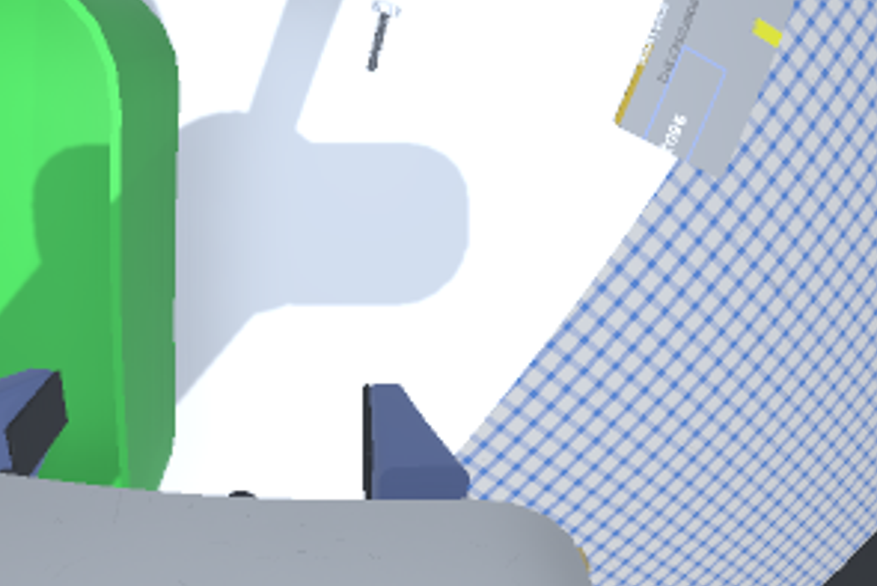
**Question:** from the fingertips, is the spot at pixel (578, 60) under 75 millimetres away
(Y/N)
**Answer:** N

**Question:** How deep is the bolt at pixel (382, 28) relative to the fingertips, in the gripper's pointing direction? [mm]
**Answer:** 106 millimetres or so.

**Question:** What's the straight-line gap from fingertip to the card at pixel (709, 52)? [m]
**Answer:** Around 0.217 metres to the card at pixel (709, 52).

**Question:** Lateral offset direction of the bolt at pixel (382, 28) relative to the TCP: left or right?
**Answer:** Right!

